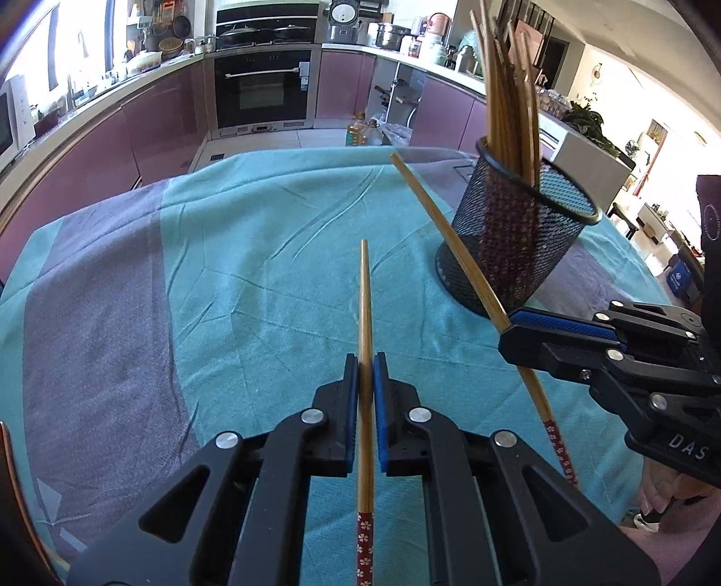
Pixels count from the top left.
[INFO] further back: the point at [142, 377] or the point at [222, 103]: the point at [222, 103]
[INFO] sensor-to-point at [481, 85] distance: 704 mm
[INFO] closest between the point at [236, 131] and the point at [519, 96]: the point at [519, 96]
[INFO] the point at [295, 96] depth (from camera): 1734 mm
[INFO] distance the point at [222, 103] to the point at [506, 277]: 2309 mm
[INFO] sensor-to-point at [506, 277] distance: 152 mm
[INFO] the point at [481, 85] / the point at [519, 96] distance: 868 mm
